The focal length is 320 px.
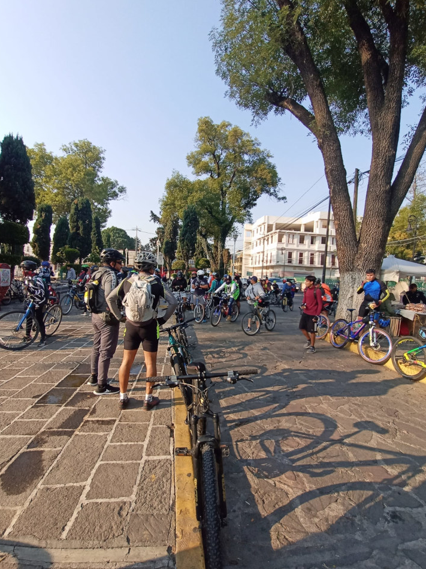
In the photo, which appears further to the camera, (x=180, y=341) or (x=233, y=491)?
(x=180, y=341)

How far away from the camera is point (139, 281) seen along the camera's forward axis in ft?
11.3

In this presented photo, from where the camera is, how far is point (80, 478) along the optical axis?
8.11 feet

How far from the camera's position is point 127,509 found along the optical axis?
2.19m

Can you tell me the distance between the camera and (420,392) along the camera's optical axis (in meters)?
4.86

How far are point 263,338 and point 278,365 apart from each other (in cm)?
254

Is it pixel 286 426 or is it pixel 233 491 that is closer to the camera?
pixel 233 491

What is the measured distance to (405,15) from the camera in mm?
7299

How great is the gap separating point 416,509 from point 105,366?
346 cm

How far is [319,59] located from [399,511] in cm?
1150

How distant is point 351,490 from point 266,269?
65811 millimetres

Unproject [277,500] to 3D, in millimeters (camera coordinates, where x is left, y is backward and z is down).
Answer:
(-493, -2409, 1663)

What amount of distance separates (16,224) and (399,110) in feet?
52.9

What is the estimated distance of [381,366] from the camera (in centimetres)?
615

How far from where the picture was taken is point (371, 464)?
290 centimetres

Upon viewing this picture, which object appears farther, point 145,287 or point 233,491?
point 145,287

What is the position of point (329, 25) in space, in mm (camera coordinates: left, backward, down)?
(-3045, -8354, -6738)

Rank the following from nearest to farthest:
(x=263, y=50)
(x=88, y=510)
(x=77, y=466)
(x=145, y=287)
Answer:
(x=88, y=510), (x=77, y=466), (x=145, y=287), (x=263, y=50)

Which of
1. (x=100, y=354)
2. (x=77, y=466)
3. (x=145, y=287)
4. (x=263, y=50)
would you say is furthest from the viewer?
(x=263, y=50)

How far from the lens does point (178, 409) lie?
3.66 m

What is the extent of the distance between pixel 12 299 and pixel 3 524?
40.4 ft

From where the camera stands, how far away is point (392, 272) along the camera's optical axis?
16.1 metres

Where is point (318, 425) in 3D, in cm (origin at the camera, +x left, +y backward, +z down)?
(-120, -358, 160)
